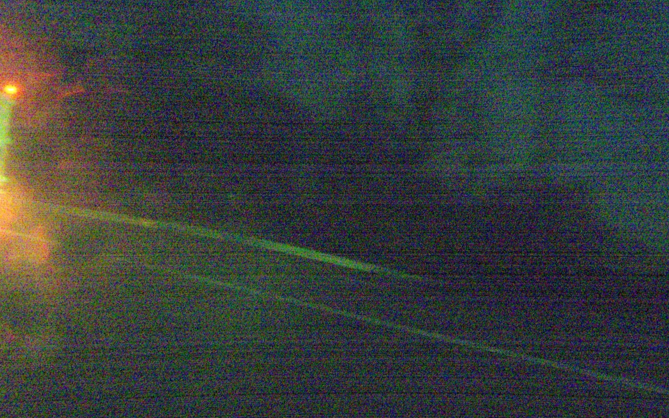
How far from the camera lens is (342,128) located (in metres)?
23.9

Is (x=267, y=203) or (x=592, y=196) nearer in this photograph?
(x=592, y=196)

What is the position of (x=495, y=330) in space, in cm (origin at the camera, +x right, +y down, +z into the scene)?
(277, 202, 801)

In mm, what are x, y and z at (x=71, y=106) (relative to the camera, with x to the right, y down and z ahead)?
(-7540, -2840, 14836)

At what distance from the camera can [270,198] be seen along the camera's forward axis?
60.8m

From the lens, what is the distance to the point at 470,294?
1843 cm

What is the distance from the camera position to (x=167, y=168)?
50.2 meters

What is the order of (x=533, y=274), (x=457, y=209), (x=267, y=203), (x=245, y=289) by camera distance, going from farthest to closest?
1. (x=267, y=203)
2. (x=457, y=209)
3. (x=533, y=274)
4. (x=245, y=289)

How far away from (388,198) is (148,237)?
11024mm

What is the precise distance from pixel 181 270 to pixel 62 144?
6.95 m

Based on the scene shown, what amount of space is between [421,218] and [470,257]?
3628 millimetres

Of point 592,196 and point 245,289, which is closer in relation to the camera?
point 245,289

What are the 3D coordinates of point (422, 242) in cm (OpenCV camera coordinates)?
(417, 151, 2241)

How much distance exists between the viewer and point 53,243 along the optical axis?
13205 millimetres

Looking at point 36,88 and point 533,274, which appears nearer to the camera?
point 36,88

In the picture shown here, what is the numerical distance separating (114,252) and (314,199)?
14970 mm

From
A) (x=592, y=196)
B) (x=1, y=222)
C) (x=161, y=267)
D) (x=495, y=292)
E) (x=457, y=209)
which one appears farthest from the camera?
(x=457, y=209)

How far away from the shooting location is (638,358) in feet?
23.5

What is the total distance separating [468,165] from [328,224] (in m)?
13.7

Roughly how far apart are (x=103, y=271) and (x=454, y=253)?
15565 millimetres

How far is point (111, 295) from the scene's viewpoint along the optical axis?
7462mm

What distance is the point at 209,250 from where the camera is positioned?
18.6m

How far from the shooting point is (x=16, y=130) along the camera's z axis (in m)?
14.1
